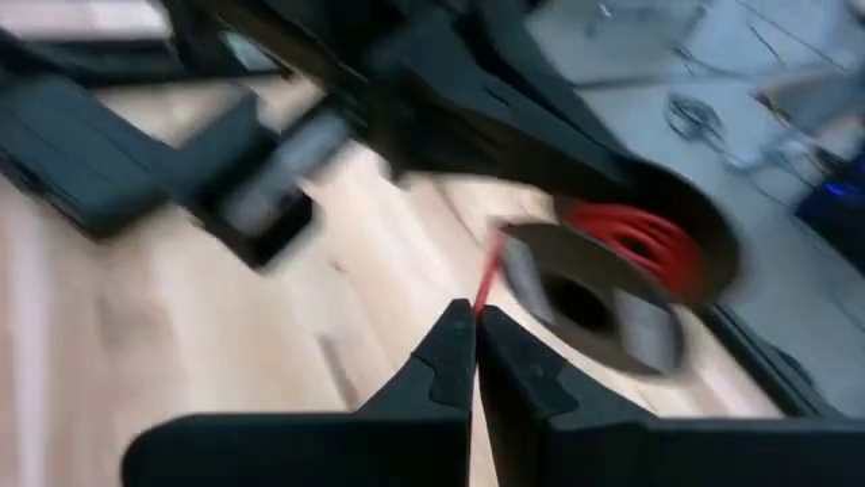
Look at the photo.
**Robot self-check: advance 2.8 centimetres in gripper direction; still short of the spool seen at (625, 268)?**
No.

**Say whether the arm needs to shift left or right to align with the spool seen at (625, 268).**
Right.

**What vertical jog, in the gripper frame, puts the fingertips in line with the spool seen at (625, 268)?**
Up 0.8 centimetres.

